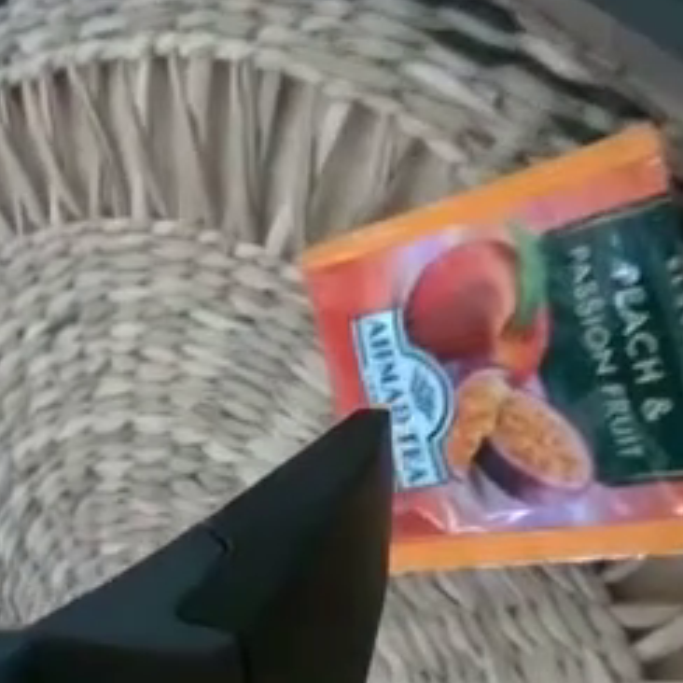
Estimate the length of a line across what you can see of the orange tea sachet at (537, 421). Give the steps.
Actual span: about 6.3 cm
Edges: (477, 189), (572, 557)
Apparent span = sqrt((572 - 477)^2 + (557 - 189)^2) = 380 px
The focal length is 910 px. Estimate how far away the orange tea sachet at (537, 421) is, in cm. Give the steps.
Distance = focal length * actual span / apparent span = 910 * 6.3 / 380 = 15.1 cm
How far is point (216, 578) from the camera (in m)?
0.066
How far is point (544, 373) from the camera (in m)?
0.148
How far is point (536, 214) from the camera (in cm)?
14.7
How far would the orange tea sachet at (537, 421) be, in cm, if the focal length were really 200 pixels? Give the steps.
Distance = focal length * actual span / apparent span = 200 * 6.3 / 380 = 3.3 cm
